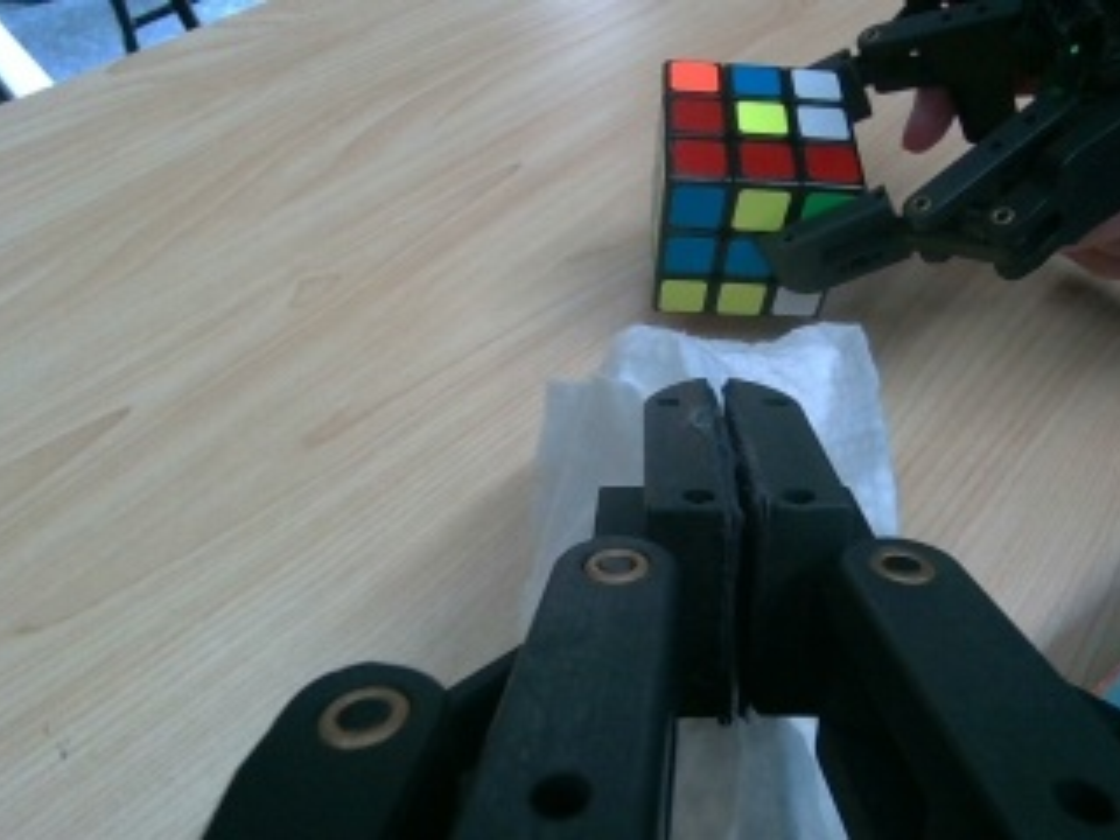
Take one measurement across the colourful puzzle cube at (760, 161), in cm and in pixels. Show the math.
True size ~ 7.5 cm
Endpoints: (751, 311), (766, 67)
Apparent size = sqrt((766 - 751)**2 + (311 - 67)**2) = 244 px
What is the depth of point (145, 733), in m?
0.198
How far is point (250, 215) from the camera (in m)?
0.305
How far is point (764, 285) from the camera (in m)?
0.238
